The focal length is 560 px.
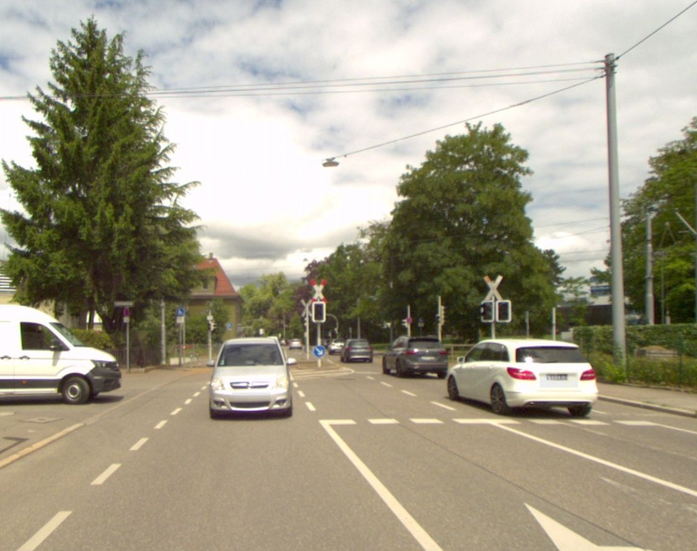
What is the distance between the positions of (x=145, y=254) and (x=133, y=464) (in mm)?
20250

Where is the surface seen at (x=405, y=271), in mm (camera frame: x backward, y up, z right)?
(-45460, 159, 3820)

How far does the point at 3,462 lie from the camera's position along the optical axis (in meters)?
6.85

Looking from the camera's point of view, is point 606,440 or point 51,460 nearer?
point 51,460

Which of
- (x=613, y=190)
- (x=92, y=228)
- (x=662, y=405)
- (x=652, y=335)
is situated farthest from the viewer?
(x=652, y=335)

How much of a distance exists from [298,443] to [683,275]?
137 feet

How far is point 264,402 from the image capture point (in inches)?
436

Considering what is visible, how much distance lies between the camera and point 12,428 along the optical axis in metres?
9.35

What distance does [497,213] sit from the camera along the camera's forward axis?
43640 mm

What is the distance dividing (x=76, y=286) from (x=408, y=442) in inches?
769

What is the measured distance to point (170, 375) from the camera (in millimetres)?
23964

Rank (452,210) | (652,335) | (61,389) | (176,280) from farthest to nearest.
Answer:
(452,210) > (176,280) > (652,335) > (61,389)

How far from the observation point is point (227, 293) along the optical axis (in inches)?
2758

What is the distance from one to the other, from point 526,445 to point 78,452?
6892 mm

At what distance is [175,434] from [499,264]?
35894mm

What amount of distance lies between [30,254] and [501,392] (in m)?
20.6

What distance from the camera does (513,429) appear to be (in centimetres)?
1066

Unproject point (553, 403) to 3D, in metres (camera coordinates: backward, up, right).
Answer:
(-10.76, -2.34, 3.53)

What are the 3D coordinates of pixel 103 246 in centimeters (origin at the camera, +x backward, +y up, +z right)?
(-2284, 129, -1061)

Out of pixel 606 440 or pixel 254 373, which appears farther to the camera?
pixel 254 373

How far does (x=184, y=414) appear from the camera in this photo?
40.2ft

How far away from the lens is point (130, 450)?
8.11 meters

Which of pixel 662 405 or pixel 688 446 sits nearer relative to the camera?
pixel 688 446
